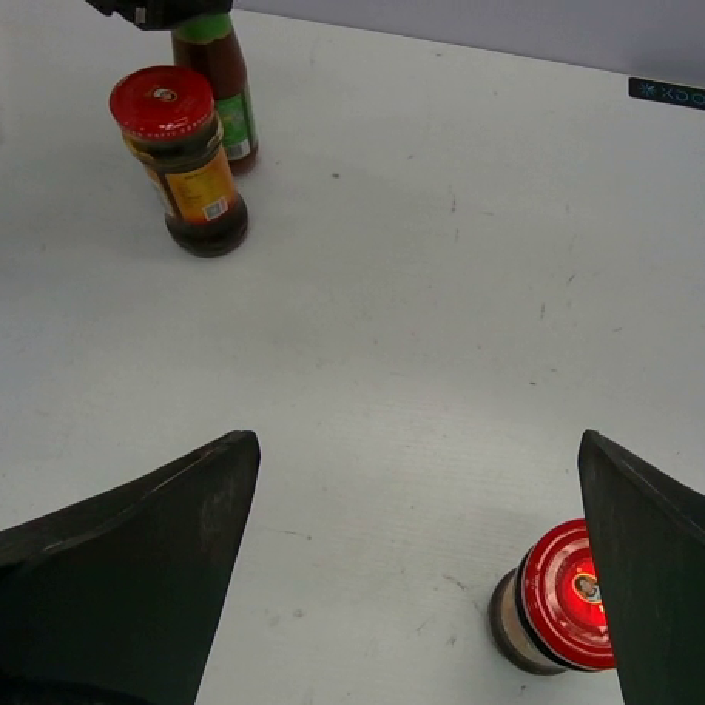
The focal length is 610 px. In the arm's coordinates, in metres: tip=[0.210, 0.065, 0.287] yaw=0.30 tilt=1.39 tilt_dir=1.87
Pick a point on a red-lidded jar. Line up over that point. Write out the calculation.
Red-lidded jar: at (549, 625)
Going straight down, the gripper lands at: (407, 608)
Gap right in the picture ≈ 0.063 m
Gap up in the picture ≈ -0.024 m
Picture right, in the arm's axes = (cos(yaw), sin(yaw)) = (cos(0.30), sin(0.30)) = (0.955, 0.296)
Picture up, in the arm's axes = (-sin(yaw), cos(yaw)) = (-0.296, 0.955)
Move = gap right × picture right + gap up × picture up = 0.063 × (0.955, 0.296) + (-0.024) × (-0.296, 0.955) = (0.067, -0.004) m
Goal = tip + move = (0.210, 0.065) + (0.067, -0.004) = (0.277, 0.061) m
Length of the move = √(0.067² + (-0.004)²) = 0.067 m
Lined up to begin with (within 0.02 m)? 0.067 ≥ 0.02, so no
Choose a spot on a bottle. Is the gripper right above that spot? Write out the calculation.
Bottle: at (205, 45)
Going straight down, the gripper lands at: (407, 608)
Gap right in the picture ≈ -0.157 m
Gap up in the picture ≈ 0.350 m
Picture right, in the arm's axes = (cos(yaw), sin(yaw)) = (cos(0.30), sin(0.30)) = (0.955, 0.296)
Picture up, in the arm's axes = (-sin(yaw), cos(yaw)) = (-0.296, 0.955)
Move = gap right × picture right + gap up × picture up = -0.157 × (0.955, 0.296) + 0.350 × (-0.296, 0.955) = (-0.254, 0.288) m
Goal = tip + move = (0.210, 0.065) + (-0.254, 0.288) = (-0.044, 0.353) m
Length of the move = √((-0.254)² + 0.288²) = 0.384 m
Lined up (within 0.02 m)? 0.384 ≥ 0.02, so no
